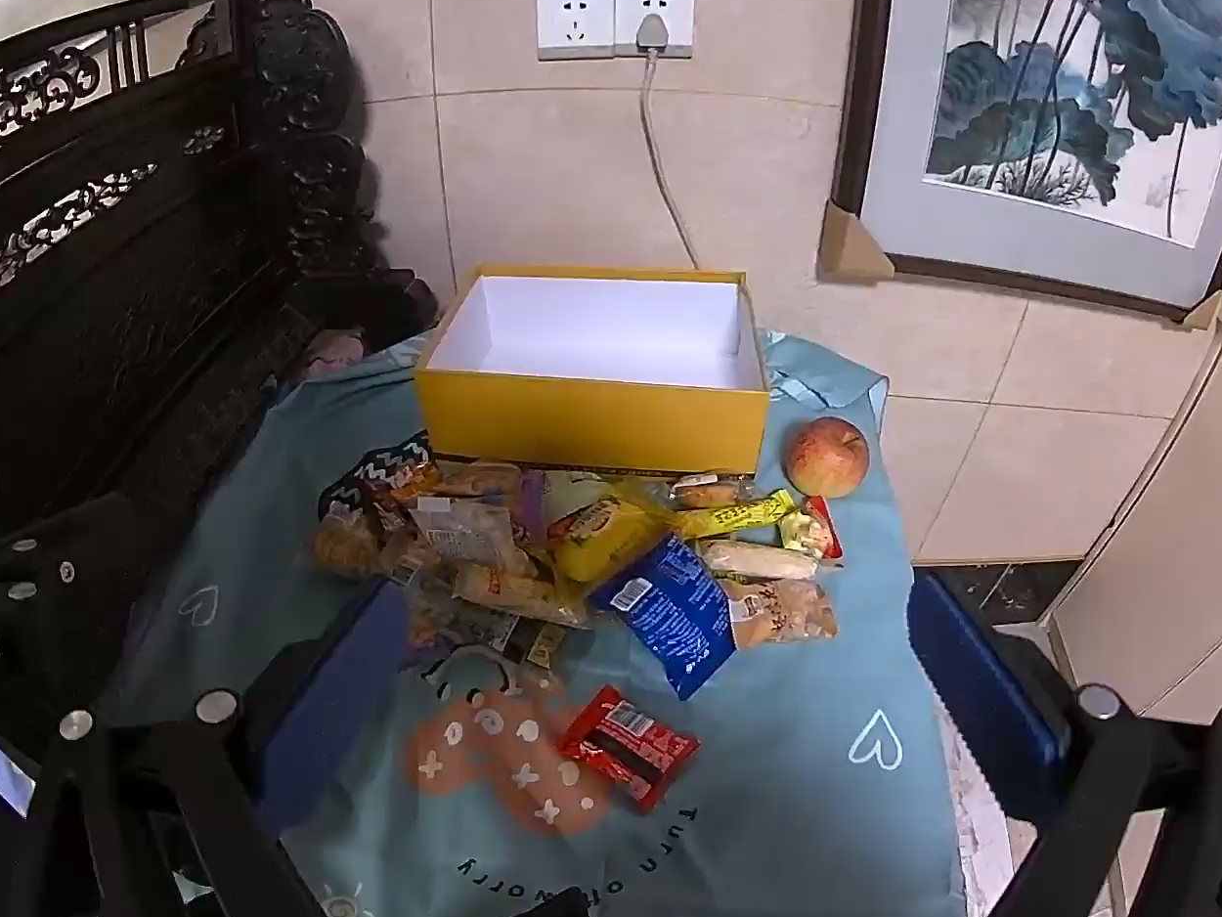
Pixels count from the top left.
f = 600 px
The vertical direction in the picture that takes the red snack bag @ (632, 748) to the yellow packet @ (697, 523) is up.
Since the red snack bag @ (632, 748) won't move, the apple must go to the left in the image to meet it.
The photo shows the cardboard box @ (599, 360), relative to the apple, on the left.
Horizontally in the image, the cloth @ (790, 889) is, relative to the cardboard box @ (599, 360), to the right.
